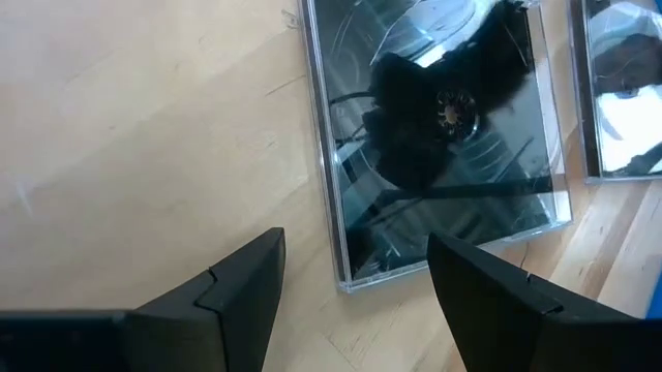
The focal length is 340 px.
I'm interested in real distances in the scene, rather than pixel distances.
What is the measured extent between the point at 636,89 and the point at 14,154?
0.369 m

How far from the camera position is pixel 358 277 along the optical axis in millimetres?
135

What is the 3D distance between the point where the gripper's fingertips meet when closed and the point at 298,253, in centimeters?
2.9

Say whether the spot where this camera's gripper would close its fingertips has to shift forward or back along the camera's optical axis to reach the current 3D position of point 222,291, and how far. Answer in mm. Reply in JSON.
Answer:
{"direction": "back", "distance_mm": 45}

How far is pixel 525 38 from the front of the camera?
198 millimetres

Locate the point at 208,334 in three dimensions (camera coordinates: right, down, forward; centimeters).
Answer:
(-2.0, 2.3, 5.3)

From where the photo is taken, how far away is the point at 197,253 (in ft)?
0.360

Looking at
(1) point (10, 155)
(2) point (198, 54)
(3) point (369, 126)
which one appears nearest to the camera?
(1) point (10, 155)

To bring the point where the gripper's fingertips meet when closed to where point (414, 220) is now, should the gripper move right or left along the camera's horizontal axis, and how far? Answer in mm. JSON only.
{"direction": "right", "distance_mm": 26}

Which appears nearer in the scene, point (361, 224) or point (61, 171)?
point (61, 171)

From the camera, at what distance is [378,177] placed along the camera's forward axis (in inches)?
5.56

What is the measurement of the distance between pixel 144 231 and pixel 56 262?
23mm

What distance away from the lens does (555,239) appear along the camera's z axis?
7.80 inches

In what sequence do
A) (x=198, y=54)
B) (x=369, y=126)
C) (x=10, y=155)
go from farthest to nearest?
1. (x=369, y=126)
2. (x=198, y=54)
3. (x=10, y=155)

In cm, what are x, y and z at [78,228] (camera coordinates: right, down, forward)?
(-7.4, 1.1, 9.6)

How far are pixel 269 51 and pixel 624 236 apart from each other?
0.267 m

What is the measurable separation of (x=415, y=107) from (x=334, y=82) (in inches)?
1.62

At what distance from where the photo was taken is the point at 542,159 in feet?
0.645

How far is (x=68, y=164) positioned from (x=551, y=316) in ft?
0.407

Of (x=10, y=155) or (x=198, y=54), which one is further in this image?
(x=198, y=54)

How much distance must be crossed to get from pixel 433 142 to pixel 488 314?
0.319 ft

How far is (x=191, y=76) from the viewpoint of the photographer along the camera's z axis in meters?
0.113

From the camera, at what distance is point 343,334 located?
13.1 cm

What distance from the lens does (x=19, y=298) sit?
89mm

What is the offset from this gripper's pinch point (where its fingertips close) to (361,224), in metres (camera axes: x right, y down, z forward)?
(0.001, -0.005, 0.026)

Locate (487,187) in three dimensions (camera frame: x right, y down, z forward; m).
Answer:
(0.079, -0.001, 0.171)
